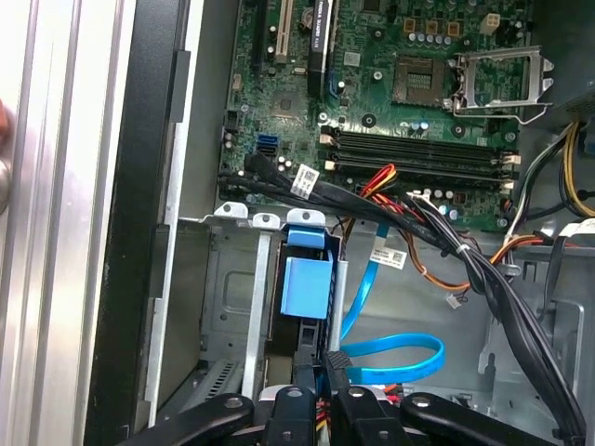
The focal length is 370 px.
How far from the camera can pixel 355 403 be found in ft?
0.35

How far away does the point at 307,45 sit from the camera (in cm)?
30.8

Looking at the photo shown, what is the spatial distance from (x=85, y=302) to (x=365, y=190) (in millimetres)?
268

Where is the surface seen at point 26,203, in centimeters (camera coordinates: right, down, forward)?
(-24.5, -2.2, 33.3)

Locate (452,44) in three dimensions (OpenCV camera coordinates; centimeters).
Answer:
(13.2, -15.4, 30.8)

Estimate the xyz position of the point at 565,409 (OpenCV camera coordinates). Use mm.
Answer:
(139, 94, 187)

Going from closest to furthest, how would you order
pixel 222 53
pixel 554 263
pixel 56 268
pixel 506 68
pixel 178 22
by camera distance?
pixel 178 22, pixel 554 263, pixel 222 53, pixel 506 68, pixel 56 268

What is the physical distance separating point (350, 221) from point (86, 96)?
268 mm

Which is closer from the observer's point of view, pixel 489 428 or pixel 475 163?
pixel 489 428

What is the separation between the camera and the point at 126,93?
0.504 feet

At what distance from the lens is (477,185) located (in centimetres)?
29.7

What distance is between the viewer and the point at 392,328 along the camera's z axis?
1.053 feet

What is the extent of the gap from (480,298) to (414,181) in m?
0.12

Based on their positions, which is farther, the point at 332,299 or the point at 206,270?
the point at 206,270

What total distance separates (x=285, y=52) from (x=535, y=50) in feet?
0.64

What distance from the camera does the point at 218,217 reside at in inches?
6.78

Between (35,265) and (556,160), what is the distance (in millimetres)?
465

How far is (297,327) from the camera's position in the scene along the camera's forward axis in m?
0.17

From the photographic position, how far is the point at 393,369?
0.17 meters

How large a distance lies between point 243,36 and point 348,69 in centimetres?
9.4

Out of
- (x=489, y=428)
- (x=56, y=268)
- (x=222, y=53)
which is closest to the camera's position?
(x=489, y=428)

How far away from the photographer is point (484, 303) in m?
0.32
